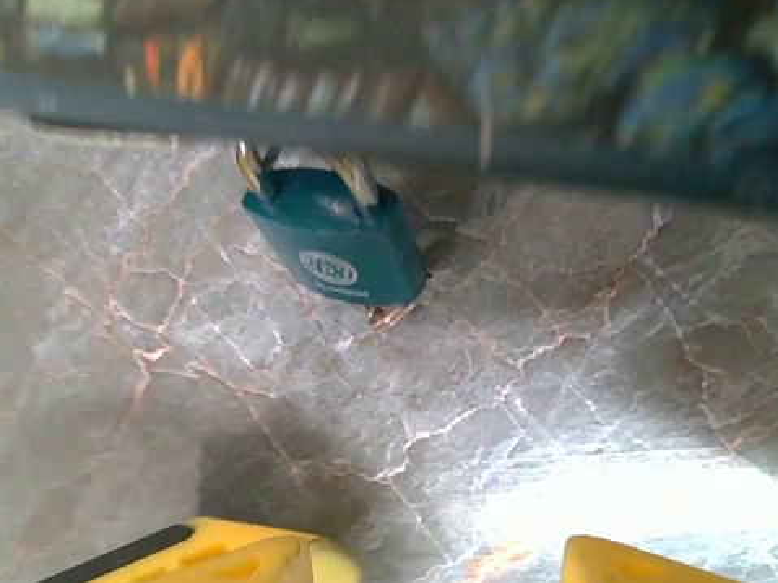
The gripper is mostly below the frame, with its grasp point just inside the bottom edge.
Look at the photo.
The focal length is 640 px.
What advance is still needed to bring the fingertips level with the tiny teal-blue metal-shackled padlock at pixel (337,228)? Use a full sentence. Along the tool axis, the tiny teal-blue metal-shackled padlock at pixel (337,228) sits beyond the tool tip by 2.3 centimeters.
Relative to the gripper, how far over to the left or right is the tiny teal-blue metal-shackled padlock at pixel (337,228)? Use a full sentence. Measured left/right from the fingertips, the tiny teal-blue metal-shackled padlock at pixel (337,228) sits 1.5 centimeters left.
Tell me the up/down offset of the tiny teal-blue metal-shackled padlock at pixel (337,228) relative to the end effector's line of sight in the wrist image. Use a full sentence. From the hand camera's perspective, the tiny teal-blue metal-shackled padlock at pixel (337,228) is offset from the gripper centerline by 4.5 centimeters up.
